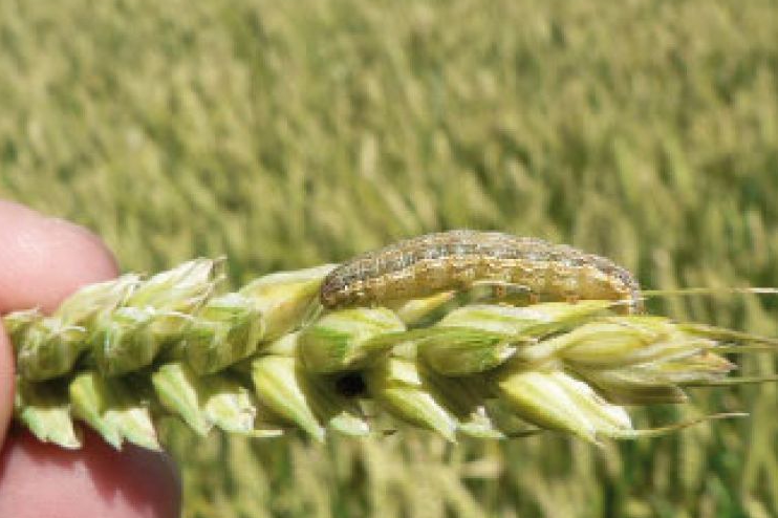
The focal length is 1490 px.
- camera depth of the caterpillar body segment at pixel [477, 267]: 6 in
